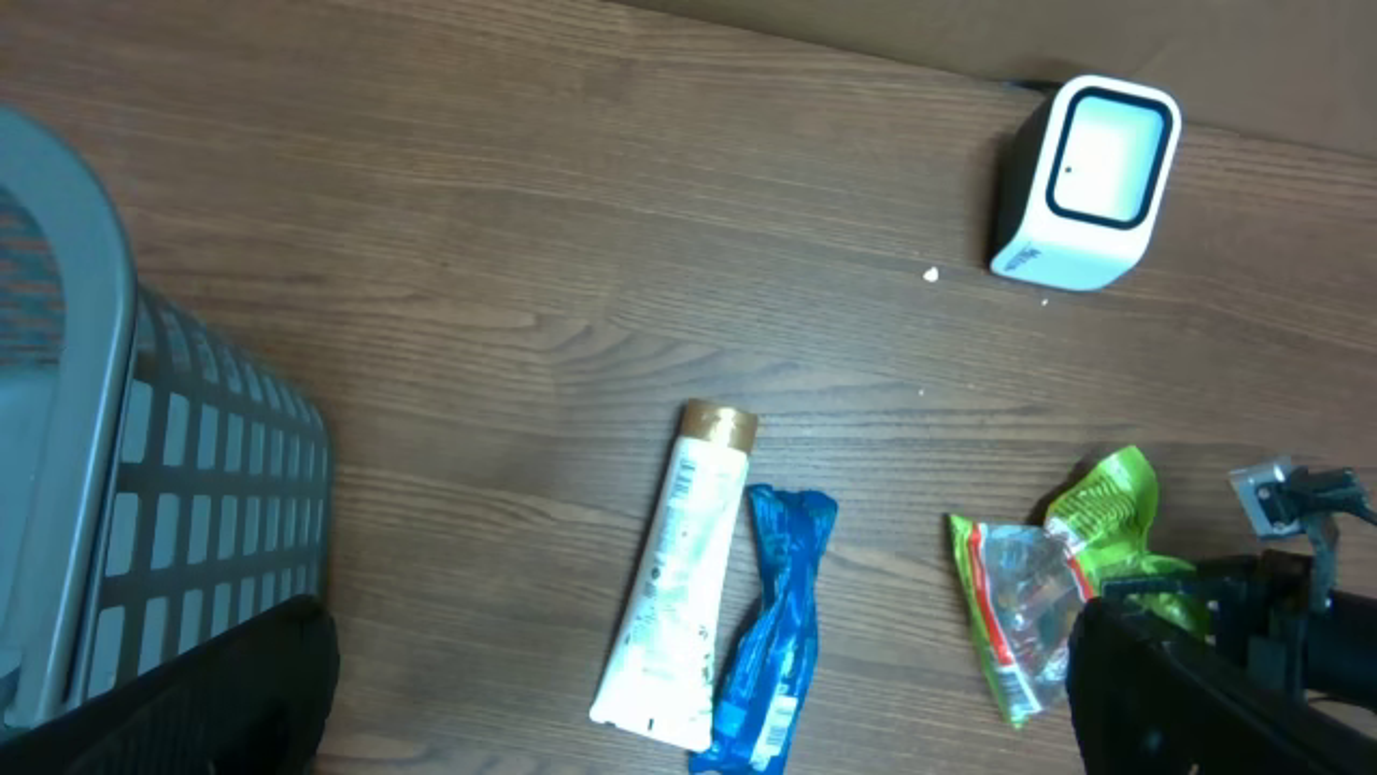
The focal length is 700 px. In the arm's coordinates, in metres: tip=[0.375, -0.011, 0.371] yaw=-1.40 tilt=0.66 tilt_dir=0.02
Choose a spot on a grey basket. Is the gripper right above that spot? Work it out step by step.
Grey basket: at (164, 453)
Going straight down, the gripper lands at: (624, 548)
Error right in the picture ≈ -0.166 m
Error up in the picture ≈ 0.038 m
Picture right, in the arm's axes = (cos(yaw), sin(yaw)) = (cos(-1.40), sin(-1.40)) = (0.170, -0.985)
Picture up, in the arm's axes = (-sin(yaw), cos(yaw)) = (0.985, 0.170)
Move = error right × picture right + error up × picture up = -0.166 × (0.170, -0.985) + 0.038 × (0.985, 0.170) = (0.009, 0.170) m
Target = tip + move = (0.375, -0.011) + (0.009, 0.170) = (0.384, 0.159) m
Distance to move = √(0.009² + 0.170²) = 0.170 m
Lined up (within 0.02 m)? 0.170 ≥ 0.02, so no
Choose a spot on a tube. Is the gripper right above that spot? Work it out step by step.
Tube: at (652, 700)
Going straight down, the gripper lands at: (624, 548)
Error right in the picture ≈ 0.020 m
Error up in the picture ≈ -0.092 m
Picture right, in the arm's axes = (cos(yaw), sin(yaw)) = (cos(-1.40), sin(-1.40)) = (0.170, -0.985)
Picture up, in the arm's axes = (-sin(yaw), cos(yaw)) = (0.985, 0.170)
Move = error right × picture right + error up × picture up = 0.020 × (0.170, -0.985) + (-0.092) × (0.985, 0.170) = (-0.087, -0.035) m
Target = tip + move = (0.375, -0.011) + (-0.087, -0.035) = (0.288, -0.046) m
Distance to move = √((-0.087)² + (-0.035)²) = 0.094 m
Lined up (within 0.02 m)? 0.094 ≥ 0.02, so no
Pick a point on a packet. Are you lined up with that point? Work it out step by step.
Packet: at (1035, 569)
Going straight down, the gripper lands at: (624, 548)
Error right in the picture ≈ 0.274 m
Error up in the picture ≈ -0.012 m
Picture right, in the arm's axes = (cos(yaw), sin(yaw)) = (cos(-1.40), sin(-1.40)) = (0.170, -0.985)
Picture up, in the arm's axes = (-sin(yaw), cos(yaw)) = (0.985, 0.170)
Move = error right × picture right + error up × picture up = 0.274 × (0.170, -0.985) + (-0.012) × (0.985, 0.170) = (0.035, -0.272) m
Target = tip + move = (0.375, -0.011) + (0.035, -0.272) = (0.410, -0.283) m
Distance to move = √(0.035² + (-0.272)²) = 0.274 m
Lined up (within 0.02 m)? 0.274 ≥ 0.02, so no
